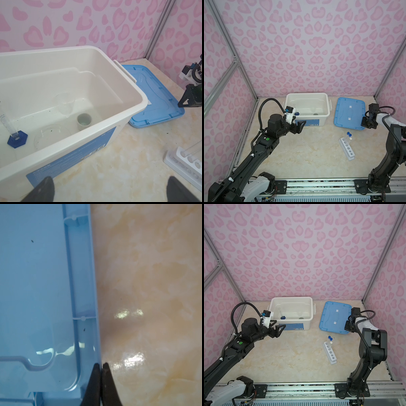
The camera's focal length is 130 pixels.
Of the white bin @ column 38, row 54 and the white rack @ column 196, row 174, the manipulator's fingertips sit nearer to the white bin.
